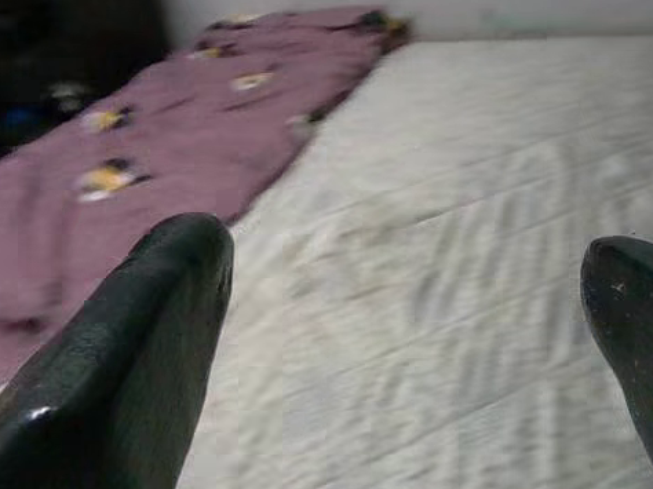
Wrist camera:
I need to know: is point (522,106) nearer the camera than point (511,475) is?
No.
Out of point (531,379) and point (97,197), which one is the farther away? Reply in plain English.
It's point (97,197).
point (649,288) further than 1 inch from cam
Yes.
